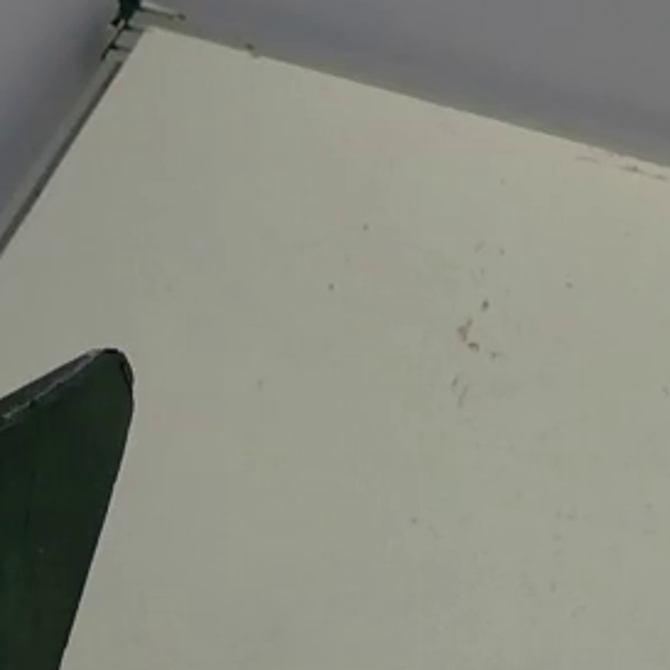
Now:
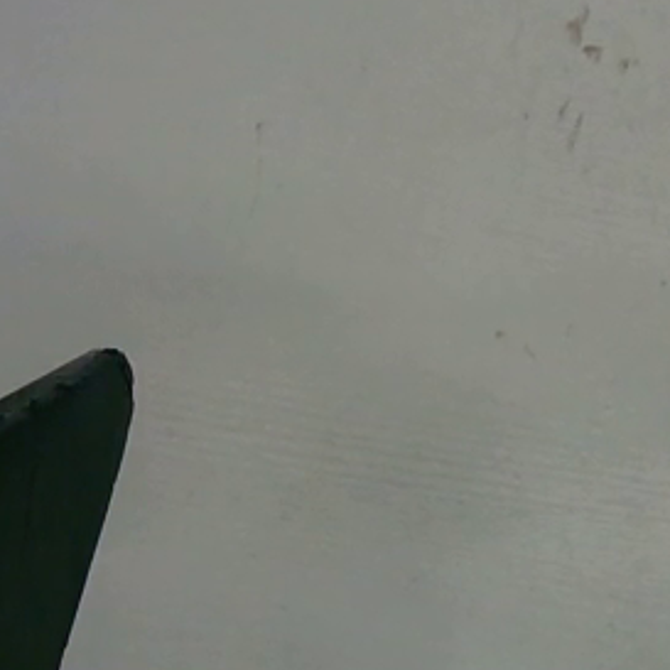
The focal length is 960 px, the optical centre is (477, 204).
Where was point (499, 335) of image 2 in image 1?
[415, 520]
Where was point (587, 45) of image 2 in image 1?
[470, 342]
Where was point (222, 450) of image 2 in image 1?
[233, 587]
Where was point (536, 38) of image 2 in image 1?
[438, 336]
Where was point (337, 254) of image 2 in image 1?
[310, 465]
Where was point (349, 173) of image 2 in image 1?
[318, 414]
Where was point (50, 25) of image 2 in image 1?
[122, 312]
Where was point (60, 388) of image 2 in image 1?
on the gripper
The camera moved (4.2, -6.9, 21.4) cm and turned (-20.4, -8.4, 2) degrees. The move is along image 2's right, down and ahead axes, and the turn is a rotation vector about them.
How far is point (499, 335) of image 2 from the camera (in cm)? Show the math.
In image 1: (415, 520)
Lens distortion: small
Corrected for the turn = (415, 520) rotated by (20.4, 8.4, -2) degrees = (562, 167)
Disparity in y = 167 - 335 = -168 px
Pixels from centre = 167 - 204 = -37 px
Depth = (focal length * move down - pixels from centre * move ahead) / disparity = (960 * (-6.9) - (-37) * 21.4) / (-168) = (-6624 - (-791.8)) / (-168) = -5832.2 / (-168) = 34.7 cm
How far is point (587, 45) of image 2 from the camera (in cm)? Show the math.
In image 1: (470, 342)
Lens distortion: small
Corrected for the turn = (470, 342) rotated by (20.4, 8.4, -2) degrees = (613, -7)
Disparity in y = -7 - 45 = -52 px
Pixels from centre = -7 - 204 = -211 px
Depth = (focal length * move down - pixels from centre * move ahead) / disparity = (960 * (-6.9) - (-211) * 21.4) / (-52) = (-6624 - (-4515.4)) / (-52) = -2108.6 / (-52) = 40.5 cm
